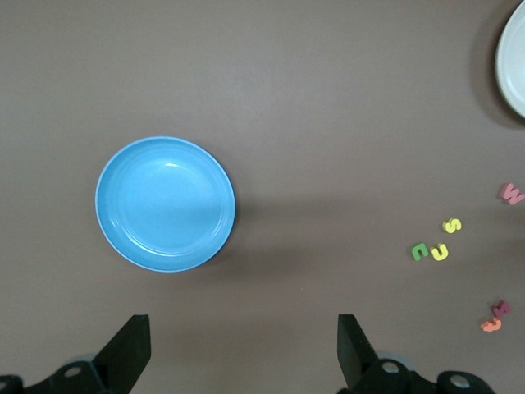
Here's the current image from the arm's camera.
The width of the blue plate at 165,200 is 19.6 cm.
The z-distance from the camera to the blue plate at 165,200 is 47.1 cm.
